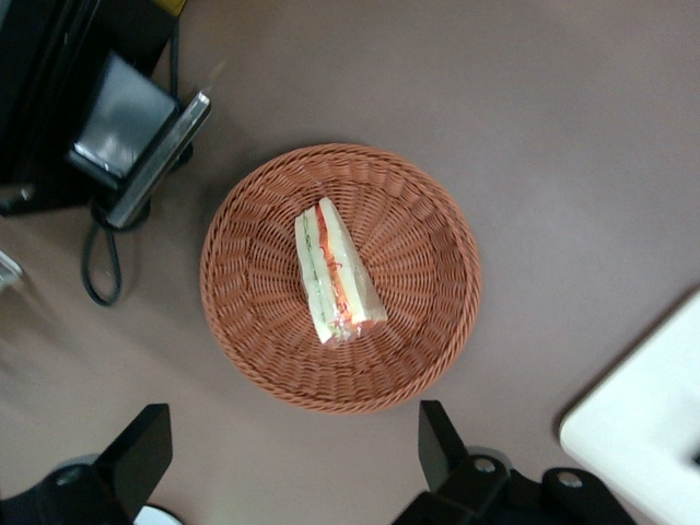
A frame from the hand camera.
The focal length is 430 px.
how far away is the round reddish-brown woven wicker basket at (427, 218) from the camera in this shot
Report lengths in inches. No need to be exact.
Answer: About 18 in.
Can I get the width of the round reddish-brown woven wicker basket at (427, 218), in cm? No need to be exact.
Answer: roughly 29 cm
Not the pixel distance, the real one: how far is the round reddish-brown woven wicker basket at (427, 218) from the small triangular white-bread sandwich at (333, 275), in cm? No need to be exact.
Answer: My estimate is 13 cm.
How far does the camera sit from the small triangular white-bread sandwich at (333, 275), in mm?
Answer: Looks like 397 mm.
